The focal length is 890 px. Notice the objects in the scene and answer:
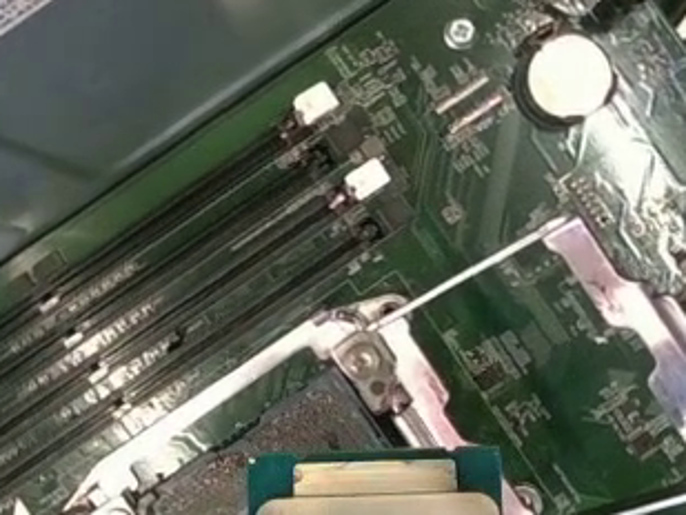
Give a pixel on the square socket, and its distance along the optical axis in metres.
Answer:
[287, 431], 0.209 metres

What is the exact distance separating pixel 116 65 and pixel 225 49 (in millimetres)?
35

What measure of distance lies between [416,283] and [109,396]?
78 millimetres

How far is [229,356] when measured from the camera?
21.2 cm

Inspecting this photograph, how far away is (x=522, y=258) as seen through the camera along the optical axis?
0.214 meters

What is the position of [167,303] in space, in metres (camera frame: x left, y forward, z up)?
(0.042, 0.212, -0.011)

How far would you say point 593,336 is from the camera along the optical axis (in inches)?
8.46

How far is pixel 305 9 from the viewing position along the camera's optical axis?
0.621ft

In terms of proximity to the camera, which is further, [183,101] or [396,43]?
[396,43]

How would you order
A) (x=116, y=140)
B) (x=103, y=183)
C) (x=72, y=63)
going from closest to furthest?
1. (x=72, y=63)
2. (x=116, y=140)
3. (x=103, y=183)

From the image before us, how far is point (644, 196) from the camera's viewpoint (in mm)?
215

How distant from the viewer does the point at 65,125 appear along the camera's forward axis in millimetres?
158

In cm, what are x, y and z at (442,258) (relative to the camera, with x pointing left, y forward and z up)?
(-2.4, 21.4, 0.0)

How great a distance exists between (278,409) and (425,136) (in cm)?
7.4

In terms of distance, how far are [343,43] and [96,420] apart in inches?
4.29

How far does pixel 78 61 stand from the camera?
0.444ft

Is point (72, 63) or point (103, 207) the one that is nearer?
point (72, 63)

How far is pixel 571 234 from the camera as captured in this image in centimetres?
21.4
